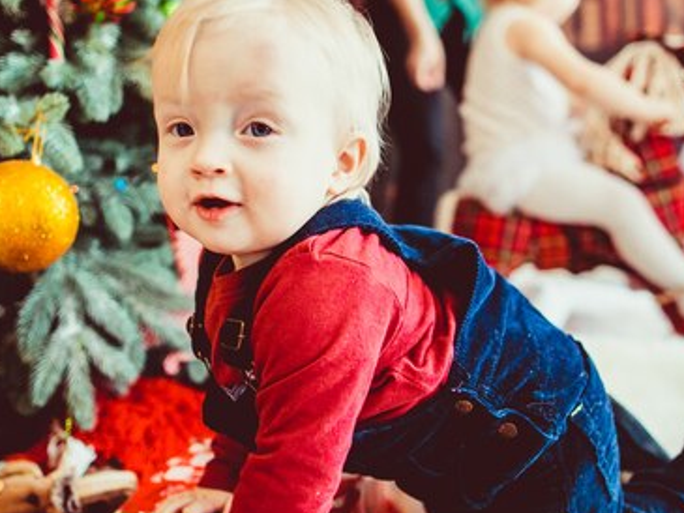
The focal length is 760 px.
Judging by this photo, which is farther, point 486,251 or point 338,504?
point 486,251

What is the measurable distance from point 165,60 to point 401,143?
133 cm

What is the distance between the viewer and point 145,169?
3.81 ft

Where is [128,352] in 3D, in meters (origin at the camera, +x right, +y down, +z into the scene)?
(-0.31, 0.14, 1.10)

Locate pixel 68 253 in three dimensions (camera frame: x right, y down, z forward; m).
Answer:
(-0.39, 0.00, 1.07)

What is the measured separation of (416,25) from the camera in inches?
67.9

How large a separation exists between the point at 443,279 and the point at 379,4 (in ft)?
4.18

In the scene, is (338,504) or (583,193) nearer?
(338,504)

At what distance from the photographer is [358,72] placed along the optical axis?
0.69 metres

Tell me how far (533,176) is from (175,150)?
98 centimetres

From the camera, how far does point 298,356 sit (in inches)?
23.5

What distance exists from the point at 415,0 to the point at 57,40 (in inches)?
38.2

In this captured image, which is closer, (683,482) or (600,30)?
(683,482)

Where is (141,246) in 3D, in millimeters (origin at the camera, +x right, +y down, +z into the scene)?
(-322, -16, 1215)

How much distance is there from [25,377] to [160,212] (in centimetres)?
33

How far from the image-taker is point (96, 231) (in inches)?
44.7

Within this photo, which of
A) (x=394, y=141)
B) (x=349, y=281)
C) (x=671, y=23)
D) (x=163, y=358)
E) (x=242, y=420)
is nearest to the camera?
(x=349, y=281)

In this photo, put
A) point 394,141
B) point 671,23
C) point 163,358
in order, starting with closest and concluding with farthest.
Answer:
point 163,358
point 394,141
point 671,23

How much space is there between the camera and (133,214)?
1186mm

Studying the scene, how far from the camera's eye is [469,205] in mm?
1549

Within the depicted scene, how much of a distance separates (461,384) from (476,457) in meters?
0.08

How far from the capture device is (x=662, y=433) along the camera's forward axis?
1048mm

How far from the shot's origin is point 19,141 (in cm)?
93
